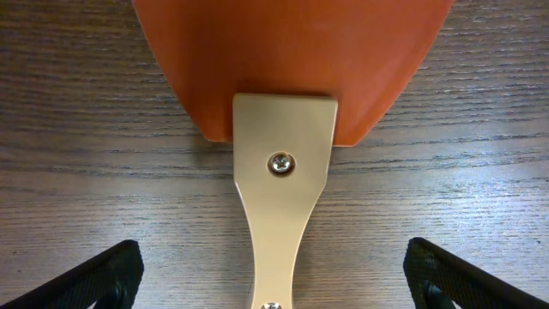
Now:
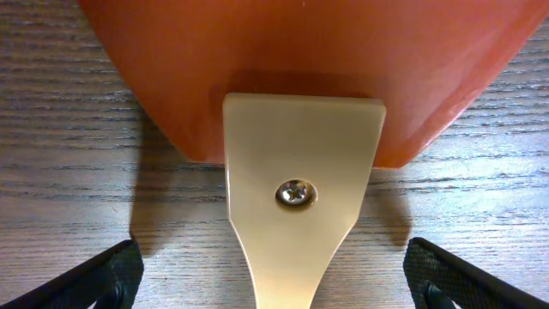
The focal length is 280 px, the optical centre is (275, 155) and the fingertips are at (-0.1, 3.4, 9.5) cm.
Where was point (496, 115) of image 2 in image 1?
[424, 111]
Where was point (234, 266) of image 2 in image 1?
[237, 234]
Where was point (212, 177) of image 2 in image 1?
[222, 158]
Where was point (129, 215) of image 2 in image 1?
[158, 189]
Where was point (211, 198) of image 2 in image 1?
[220, 175]
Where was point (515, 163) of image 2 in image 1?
[444, 148]
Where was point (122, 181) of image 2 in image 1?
[155, 161]
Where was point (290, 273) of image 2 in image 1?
[279, 227]
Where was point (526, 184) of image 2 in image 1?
[455, 164]
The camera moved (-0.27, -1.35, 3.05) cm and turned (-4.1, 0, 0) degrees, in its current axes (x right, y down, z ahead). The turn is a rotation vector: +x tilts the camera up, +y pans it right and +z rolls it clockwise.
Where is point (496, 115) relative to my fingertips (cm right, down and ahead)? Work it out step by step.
Match in image 1: (424, 111)
Lens distortion: small
Without the rotation = (424, 111) rotated by (4.1, 0, 0) degrees = (426, 90)
Disparity in x = 426 − 496 = -70 px
Pixels from centre = 426 − 275 = 151 px
Depth = (focal length × move right − pixels from centre × move ahead) ÷ disparity = (280 × (-0.27) − 151 × 3.05) ÷ (-70) = (-75.6 − 460.55) ÷ (-70) = -536.15 ÷ (-70) = 7.7 cm
Right of the camera = (x − centre x) × depth ÷ focal length = (496 − 275) × 7.7 ÷ 280 = 6.1 cm
Down from the camera = (y − centre y) × depth ÷ focal length = (115 − 155) × 7.7 ÷ 280 = -1.1 cm
From the fingertips = (right, down, depth) − fingertips = (6.1, -1.1, 7.7) − (-0.1, 3.4, 9.5) = (6.2, -4.5, -1.8) cm
Is that point where the fingertips would close? no
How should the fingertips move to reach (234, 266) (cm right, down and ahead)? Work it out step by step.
Match in image 1: (237, 234)
Lens distortion: small
Without the rotation = (237, 234) rotated by (4.1, 0, 0) degrees = (238, 213)
Disparity in y = 213 − 266 = -53 px
Pixels from centre = 213 − 155 = 58 px
Depth = (focal length × move down − pixels from centre × move ahead) ÷ disparity = (280 × (-1.35) − 58 × 3.05) ÷ (-53) = (-378 − 176.9) ÷ (-53) = -554.9 ÷ (-53) = 10.5 cm
Right of the camera = (x − centre x) × depth ÷ focal length = (234 − 275) × 10.5 ÷ 280 = -1.5 cm
Down from the camera = (y − centre y) × depth ÷ focal length = (266 − 155) × 10.5 ÷ 280 = 4.2 cm
From the fingertips = (right, down, depth) − fingertips = (-1.5, 4.2, 10.5) − (-0.1, 3.4, 9.5) = (-1.4, 0.8, 1.0) cm
Is that point where the fingertips would close? maybe
